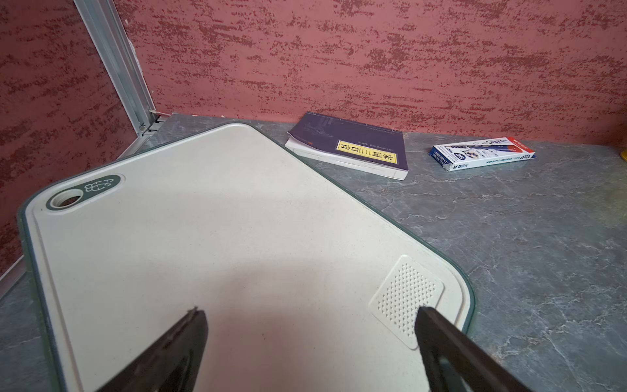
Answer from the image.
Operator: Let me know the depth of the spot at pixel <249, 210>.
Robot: 25.4 centimetres
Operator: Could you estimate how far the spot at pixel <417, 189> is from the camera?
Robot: 31.6 centimetres
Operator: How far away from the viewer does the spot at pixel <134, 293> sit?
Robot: 18.3 centimetres
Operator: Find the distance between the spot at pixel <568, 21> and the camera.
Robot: 33.9 centimetres
